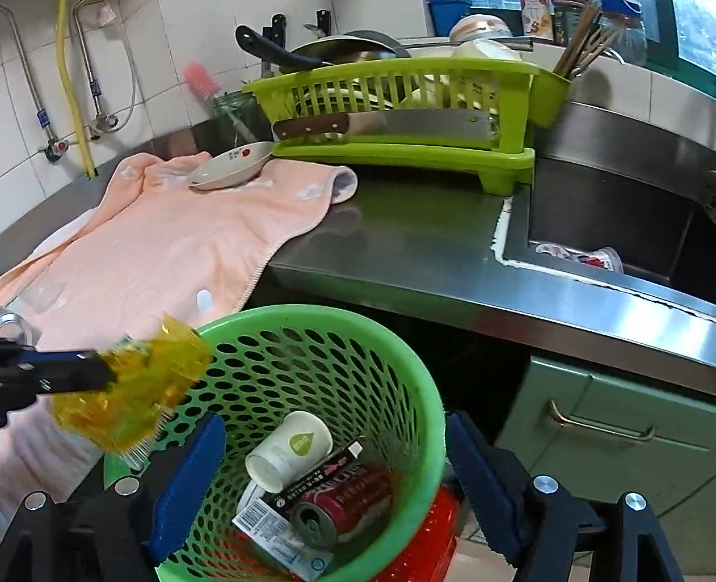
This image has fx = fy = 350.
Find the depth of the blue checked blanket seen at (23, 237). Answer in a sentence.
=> The camera can't see the blue checked blanket from here.
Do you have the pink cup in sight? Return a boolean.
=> False
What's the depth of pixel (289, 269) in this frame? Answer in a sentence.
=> The distance between the lens and pixel (289, 269) is 33.7 centimetres.
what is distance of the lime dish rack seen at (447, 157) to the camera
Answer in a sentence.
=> Along the camera's viewing axis, the lime dish rack seen at (447, 157) is 39.6 centimetres out.
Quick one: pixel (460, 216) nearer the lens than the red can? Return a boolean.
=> False
